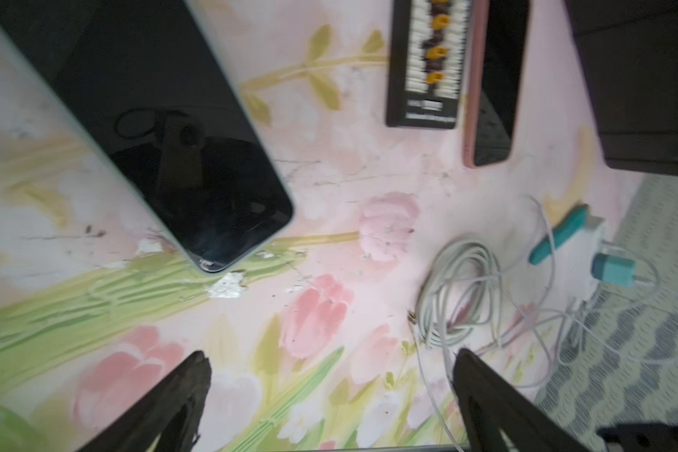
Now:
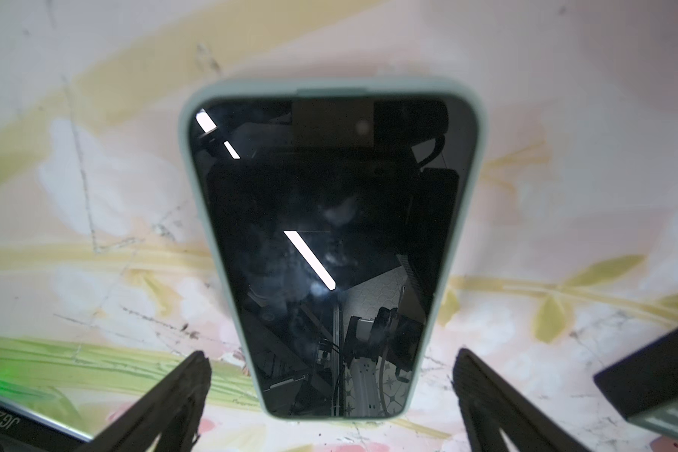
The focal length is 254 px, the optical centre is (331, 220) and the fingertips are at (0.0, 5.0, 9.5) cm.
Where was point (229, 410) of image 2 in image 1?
[183, 315]
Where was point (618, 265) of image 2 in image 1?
[322, 34]
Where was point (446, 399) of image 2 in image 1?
[326, 194]
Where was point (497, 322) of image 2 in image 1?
[299, 108]
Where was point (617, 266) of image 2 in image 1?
[322, 36]
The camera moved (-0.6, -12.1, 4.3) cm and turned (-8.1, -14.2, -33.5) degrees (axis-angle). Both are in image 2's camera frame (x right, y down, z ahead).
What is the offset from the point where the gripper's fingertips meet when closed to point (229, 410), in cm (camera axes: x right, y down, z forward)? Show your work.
In image 1: (183, 315)
Lens distortion: small
Without the rotation = (183, 315) rotated by (8.1, 14.2, 33.5) degrees = (243, 202)
Shift in y = 202 - 410 = -208 px
Pixels from centre = 202 - 220 = -18 px
Depth = (focal length * move down - pixels from centre * move ahead) / shift = (254 * (-12.1) - (-18) * 4.3) / (-208) = (-3073.4 - (-77.4)) / (-208) = -2996 / (-208) = 14.4 cm
Right of the camera ~ -5.8 cm
Down from the camera ~ 10.1 cm
Offset = (right, down, depth) - fingertips = (-5.8, 10.1, 14.4) - (0.0, 5.0, 9.5) = (-5.8, 5.1, 4.9) cm
Is that point where the fingertips would close? no
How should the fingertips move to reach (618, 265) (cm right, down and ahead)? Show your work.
In image 1: (322, 34)
Lens distortion: small, but non-square pixels can throw off triangulation
Depth ~ 9.3 cm
Right of the camera = (x - centre x) * depth / focal length = (618 - 331) * 9.3 / 254 = 10.5 cm
Down from the camera = (y - centre y) * depth / focal length = (265 - 220) * 9.3 / 254 = 1.6 cm
Offset = (right, down, depth) - fingertips = (10.5, 1.6, 9.3) - (0.0, 5.0, 9.5) = (10.5, -3.4, -0.2) cm
Is that point where the fingertips would close? no
